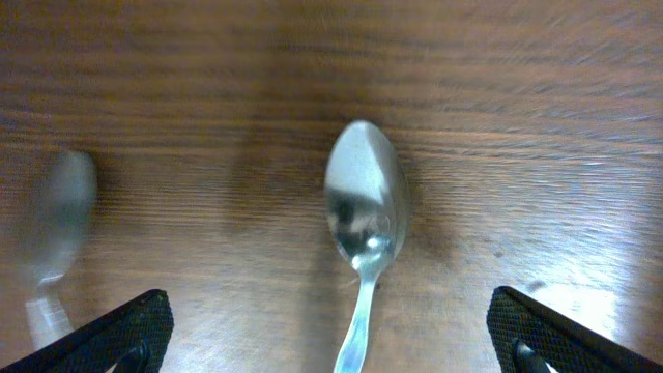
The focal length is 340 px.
### What's the length of the vector from the point at (163, 355) to the point at (393, 314)? [millimeters] No need to be exact.
74 mm.

### Distance from the point at (386, 117) to the point at (379, 163)? [millimeters] No need to be exact.
15 mm.

### Where along the depth axis is the point at (386, 117), counting from the camera? [millimeters] No need to be exact.
104 mm.

### Quick one: depth of the point at (393, 70)? [millimeters] No need to be exact.
101 mm.

### Guess how far the point at (415, 144) is from the lens. [millimeters] No need to be exact.
105 mm.

### Which is closer to where the photo was taken from, the point at (393, 314) or the point at (379, 163)?
The point at (379, 163).

### How far from the point at (415, 144) is the point at (393, 70)? [millimeters] No need to be exact.
23 mm.

### The point at (163, 355) — depth? [millimeters] No need to be exact.
91 mm.

